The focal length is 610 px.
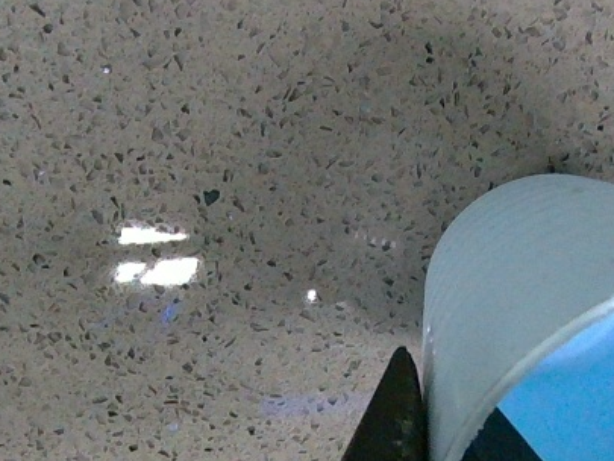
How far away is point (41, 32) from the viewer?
138mm

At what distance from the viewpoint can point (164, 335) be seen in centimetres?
15.3

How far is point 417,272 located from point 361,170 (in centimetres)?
3.0

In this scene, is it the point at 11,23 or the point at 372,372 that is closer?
the point at 11,23

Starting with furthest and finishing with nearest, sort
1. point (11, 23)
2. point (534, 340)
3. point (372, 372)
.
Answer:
point (372, 372) > point (11, 23) > point (534, 340)

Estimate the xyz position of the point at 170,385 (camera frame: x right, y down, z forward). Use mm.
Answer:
(-35, 40, 156)

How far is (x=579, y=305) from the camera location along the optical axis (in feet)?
0.213

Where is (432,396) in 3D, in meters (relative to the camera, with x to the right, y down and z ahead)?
(0.017, 0.023, 0.081)

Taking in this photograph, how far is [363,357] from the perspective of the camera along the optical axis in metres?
0.158

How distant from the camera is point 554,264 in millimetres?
81

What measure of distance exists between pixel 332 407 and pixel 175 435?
0.137ft

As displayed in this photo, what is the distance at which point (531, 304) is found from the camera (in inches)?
2.91

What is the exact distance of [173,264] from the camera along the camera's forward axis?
150 mm

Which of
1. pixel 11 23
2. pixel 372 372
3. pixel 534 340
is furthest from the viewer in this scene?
pixel 372 372

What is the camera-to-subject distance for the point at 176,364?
15.5cm

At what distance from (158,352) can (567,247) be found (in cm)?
10.6

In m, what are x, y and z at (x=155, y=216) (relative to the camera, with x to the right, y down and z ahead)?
(-0.036, -0.003, 0.147)

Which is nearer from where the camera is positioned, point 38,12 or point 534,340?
point 534,340

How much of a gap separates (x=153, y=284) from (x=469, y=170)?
0.083m

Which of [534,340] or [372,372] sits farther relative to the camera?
[372,372]

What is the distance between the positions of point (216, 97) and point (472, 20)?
0.063 meters

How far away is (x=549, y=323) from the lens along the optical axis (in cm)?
6.6

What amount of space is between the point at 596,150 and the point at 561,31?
0.103 ft
